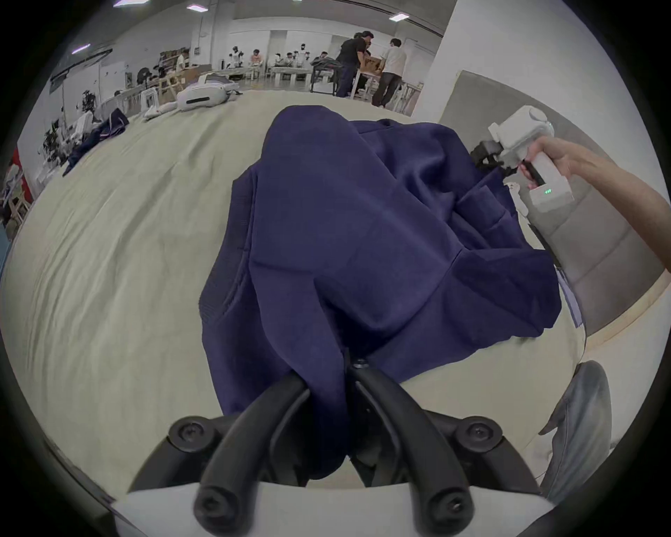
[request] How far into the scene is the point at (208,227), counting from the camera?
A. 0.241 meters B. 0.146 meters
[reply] B.
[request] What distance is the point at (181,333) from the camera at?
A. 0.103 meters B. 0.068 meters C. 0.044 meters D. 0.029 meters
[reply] A.
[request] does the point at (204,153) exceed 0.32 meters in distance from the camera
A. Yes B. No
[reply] B.
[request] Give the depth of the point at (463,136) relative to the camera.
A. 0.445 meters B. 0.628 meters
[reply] B.
